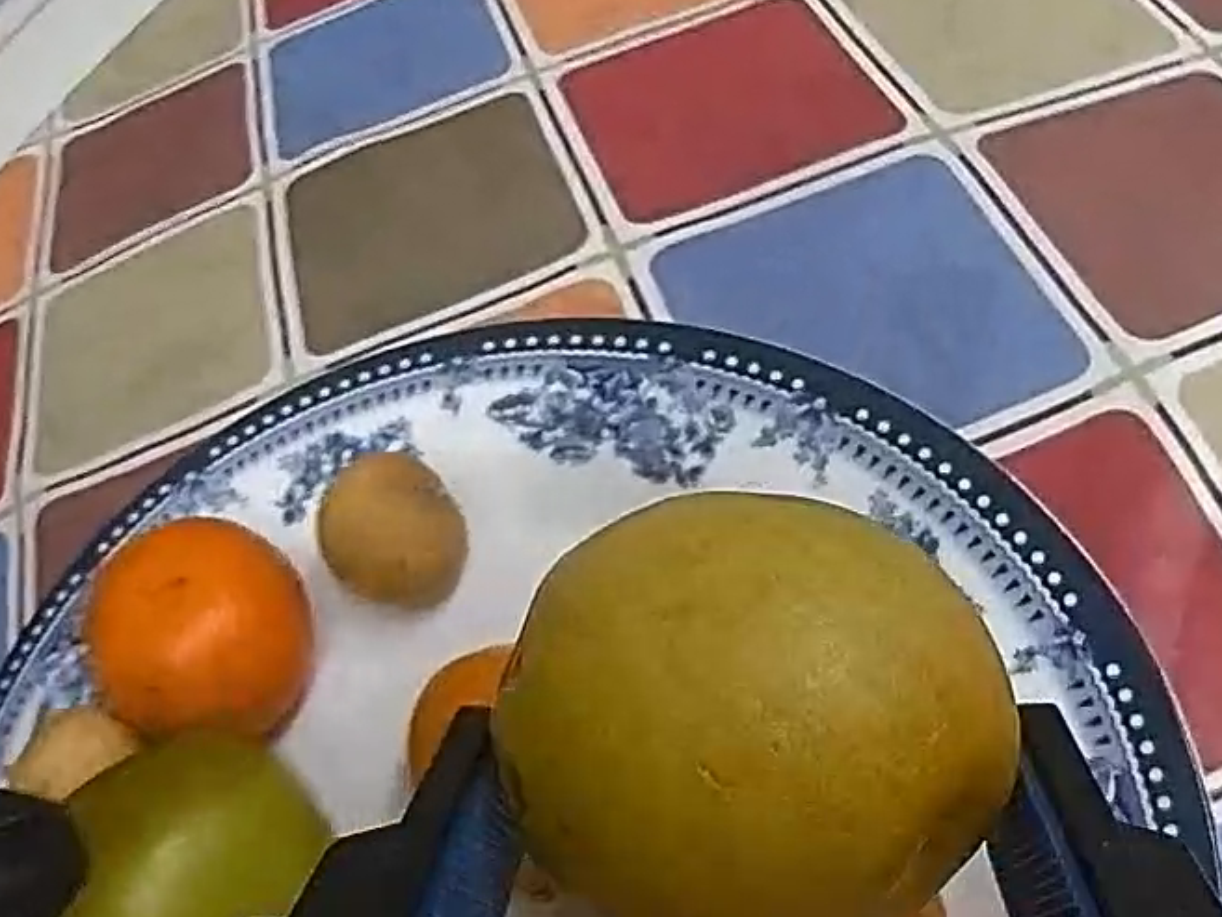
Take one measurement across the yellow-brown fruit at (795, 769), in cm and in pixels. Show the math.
Actual span ≈ 4.7 cm
Endpoints: (514, 646), (977, 850)
Span in the image = √((977 - 514)² + (850 - 646)²) = 506 px
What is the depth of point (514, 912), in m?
0.161
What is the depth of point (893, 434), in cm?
18.9
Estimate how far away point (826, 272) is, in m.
0.229
